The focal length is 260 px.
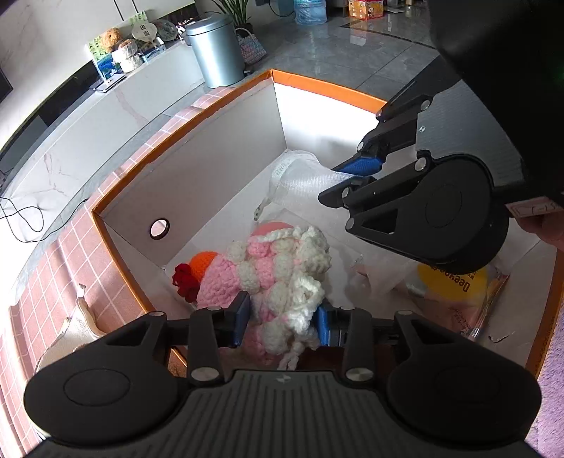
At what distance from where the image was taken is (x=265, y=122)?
256 mm

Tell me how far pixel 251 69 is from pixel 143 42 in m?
0.634

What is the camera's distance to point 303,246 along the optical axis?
0.463 ft

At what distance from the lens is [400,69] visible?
42.16 inches

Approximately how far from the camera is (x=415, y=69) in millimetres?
1064

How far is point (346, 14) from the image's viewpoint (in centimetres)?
163.5

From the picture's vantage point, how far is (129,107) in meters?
1.026

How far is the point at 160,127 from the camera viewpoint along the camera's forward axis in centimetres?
112.2

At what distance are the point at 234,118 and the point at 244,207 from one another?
9.2 centimetres

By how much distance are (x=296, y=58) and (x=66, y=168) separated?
134.4 centimetres

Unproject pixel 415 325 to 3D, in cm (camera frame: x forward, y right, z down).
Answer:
(7.9, 4.6, 3.2)

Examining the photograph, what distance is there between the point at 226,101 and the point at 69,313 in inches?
12.11

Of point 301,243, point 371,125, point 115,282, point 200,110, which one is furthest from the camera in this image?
point 200,110

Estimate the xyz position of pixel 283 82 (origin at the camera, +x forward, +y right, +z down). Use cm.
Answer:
(22.5, 0.0, -14.7)

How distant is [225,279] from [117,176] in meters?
0.311

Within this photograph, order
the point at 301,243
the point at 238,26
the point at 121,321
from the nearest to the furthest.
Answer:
the point at 301,243 < the point at 121,321 < the point at 238,26

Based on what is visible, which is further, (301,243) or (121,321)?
(121,321)

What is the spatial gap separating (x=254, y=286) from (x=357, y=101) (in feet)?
0.538

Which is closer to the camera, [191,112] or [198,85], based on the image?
[191,112]

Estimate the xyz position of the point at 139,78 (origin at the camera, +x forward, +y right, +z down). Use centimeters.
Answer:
(97.7, -70.4, -76.4)

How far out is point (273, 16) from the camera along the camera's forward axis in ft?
5.043

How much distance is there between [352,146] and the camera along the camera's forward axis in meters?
0.237

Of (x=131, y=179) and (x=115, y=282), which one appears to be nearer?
(x=131, y=179)
